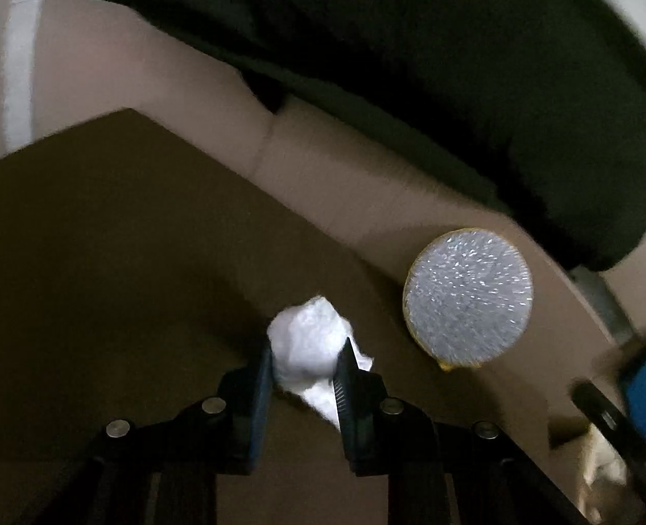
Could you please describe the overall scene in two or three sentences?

A black two-fingered gripper is holding a crumpled white item above a brown surface. Nearby is a round object with a sparkly silver top and a gold-coloured edge. A large dark, soft-looking item lies across the top of the view, and part of a blue object shows at the right edge.

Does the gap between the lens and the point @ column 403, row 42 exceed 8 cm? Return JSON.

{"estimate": true}

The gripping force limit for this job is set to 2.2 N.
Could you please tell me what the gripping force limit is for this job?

2.2 N

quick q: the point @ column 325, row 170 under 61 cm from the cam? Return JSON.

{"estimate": true}

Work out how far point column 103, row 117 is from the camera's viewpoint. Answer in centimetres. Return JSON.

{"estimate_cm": 22.9}

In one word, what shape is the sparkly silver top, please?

Round

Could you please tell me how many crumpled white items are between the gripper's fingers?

There is one crumpled white item between the fingers.

